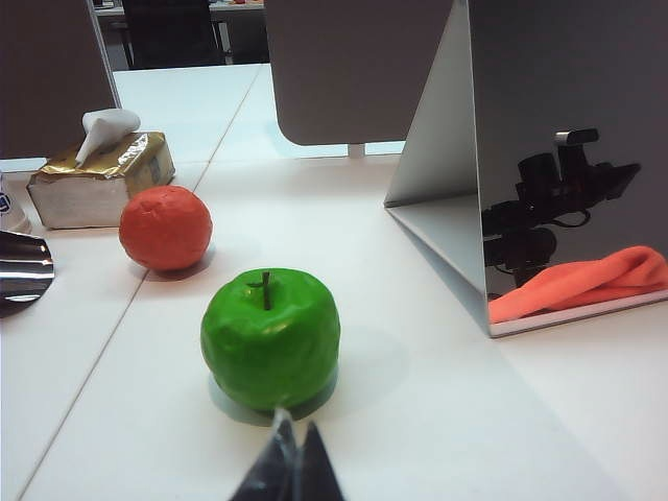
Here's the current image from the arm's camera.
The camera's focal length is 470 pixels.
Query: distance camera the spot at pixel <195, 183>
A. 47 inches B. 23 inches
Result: B
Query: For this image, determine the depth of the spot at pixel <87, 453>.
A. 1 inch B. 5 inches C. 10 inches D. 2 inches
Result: C
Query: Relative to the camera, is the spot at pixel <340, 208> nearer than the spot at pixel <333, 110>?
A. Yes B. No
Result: A
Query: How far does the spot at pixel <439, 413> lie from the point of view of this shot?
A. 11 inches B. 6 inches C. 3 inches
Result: A
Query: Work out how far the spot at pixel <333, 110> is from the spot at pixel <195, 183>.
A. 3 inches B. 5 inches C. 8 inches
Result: C
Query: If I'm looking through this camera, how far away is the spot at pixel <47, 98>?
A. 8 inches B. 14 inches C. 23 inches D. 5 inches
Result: C
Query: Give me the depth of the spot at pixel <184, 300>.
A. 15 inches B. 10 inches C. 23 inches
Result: A
